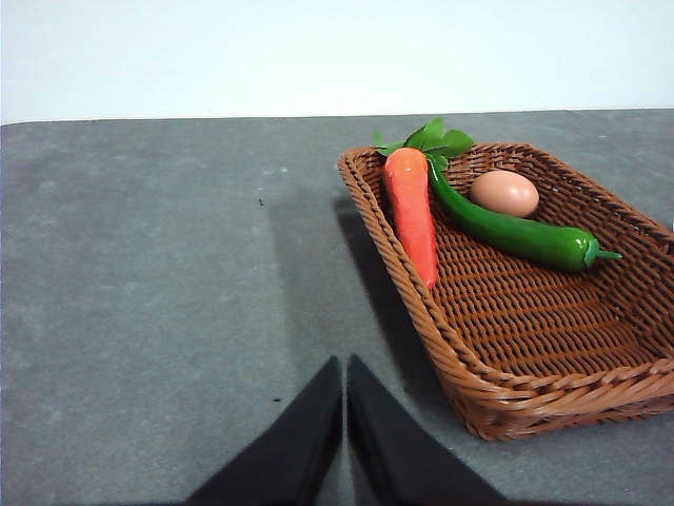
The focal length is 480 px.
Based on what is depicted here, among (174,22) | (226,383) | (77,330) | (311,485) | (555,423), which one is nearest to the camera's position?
(311,485)

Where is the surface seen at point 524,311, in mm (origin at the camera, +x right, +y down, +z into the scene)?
(122, 39, 325)

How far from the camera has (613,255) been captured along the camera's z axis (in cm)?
33.1

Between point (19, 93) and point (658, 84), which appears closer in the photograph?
point (19, 93)

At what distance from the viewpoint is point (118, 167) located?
0.54m

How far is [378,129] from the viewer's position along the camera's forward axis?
68.8cm

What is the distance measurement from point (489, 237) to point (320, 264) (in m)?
0.14

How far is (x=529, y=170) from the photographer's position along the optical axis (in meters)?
0.45

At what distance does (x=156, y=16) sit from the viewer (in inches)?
24.13

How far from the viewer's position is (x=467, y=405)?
0.23 meters

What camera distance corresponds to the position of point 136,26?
0.61 m

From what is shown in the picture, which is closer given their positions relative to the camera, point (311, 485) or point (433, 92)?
point (311, 485)

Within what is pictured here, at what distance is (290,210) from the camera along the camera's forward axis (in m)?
0.47

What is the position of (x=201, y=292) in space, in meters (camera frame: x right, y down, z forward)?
(-0.105, 0.028, 0.350)

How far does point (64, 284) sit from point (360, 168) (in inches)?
9.70

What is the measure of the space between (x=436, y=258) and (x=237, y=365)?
6.13 inches

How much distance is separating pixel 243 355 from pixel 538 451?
174mm

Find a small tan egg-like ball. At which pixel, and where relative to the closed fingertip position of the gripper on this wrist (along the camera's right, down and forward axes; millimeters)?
[503,193], offset (136, -81, 290)

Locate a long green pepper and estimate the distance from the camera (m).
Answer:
[512,232], 0.371 m
